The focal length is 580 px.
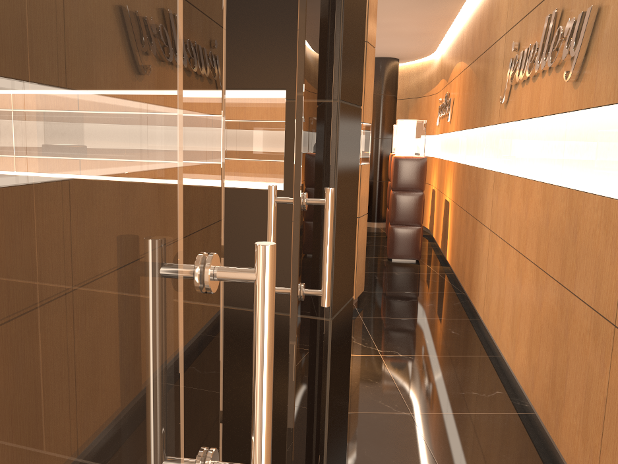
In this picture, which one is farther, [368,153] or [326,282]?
[368,153]

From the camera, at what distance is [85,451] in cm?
40

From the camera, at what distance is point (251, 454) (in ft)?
2.28

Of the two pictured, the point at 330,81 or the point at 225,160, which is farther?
the point at 225,160

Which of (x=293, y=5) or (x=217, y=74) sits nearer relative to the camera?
(x=217, y=74)

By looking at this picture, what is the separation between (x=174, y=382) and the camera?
1.88 feet

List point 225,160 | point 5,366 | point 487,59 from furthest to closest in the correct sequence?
1. point 487,59
2. point 225,160
3. point 5,366

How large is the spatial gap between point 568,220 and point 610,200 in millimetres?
542

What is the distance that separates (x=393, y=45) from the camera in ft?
32.5

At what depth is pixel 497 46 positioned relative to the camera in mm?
5259

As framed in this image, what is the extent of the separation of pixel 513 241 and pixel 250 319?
2511 millimetres

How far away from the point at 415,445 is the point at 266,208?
1.72 meters

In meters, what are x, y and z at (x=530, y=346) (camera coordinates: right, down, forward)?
(1.39, 0.72, 3.70)

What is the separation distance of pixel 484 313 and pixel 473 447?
2.14m

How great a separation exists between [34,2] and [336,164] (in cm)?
201

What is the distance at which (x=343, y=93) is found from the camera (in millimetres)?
2304

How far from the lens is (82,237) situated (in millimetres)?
377

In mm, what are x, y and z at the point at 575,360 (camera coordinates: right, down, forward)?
(1307, 631, 2885)

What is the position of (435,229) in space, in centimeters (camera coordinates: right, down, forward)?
(212, -4, 984)

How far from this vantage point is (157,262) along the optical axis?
0.51 metres

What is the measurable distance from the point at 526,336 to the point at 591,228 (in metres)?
1.25

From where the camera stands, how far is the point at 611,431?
243 centimetres

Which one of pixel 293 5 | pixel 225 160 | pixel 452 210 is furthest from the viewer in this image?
pixel 452 210
